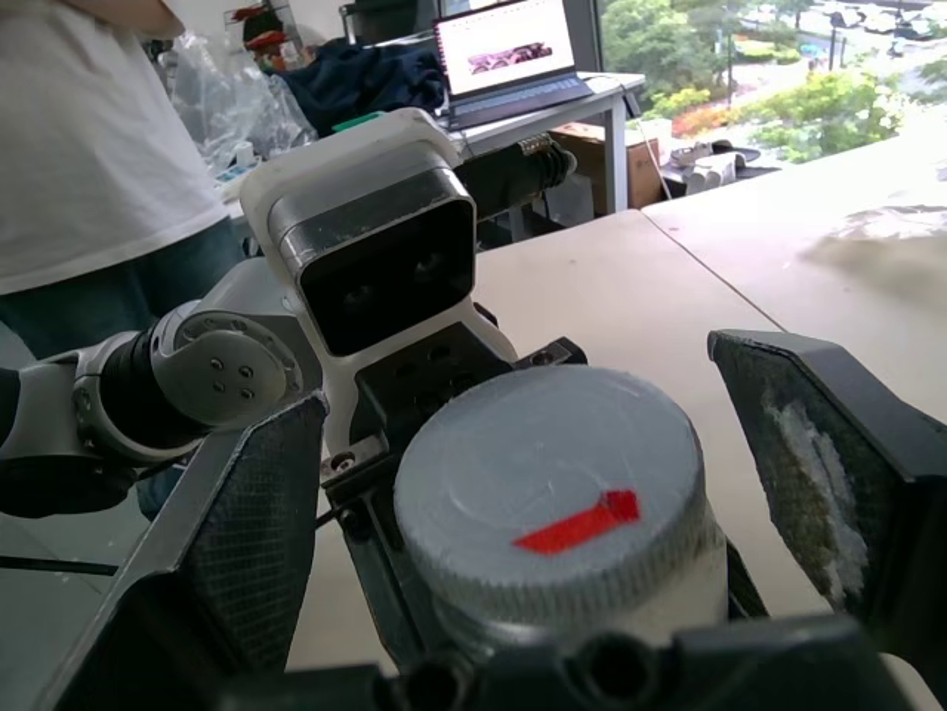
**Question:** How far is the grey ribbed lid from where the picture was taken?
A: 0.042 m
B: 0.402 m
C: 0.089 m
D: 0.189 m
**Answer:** C: 0.089 m

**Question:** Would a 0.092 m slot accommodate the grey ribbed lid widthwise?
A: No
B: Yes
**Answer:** B: Yes

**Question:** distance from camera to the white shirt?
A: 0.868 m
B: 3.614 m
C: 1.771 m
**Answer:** A: 0.868 m

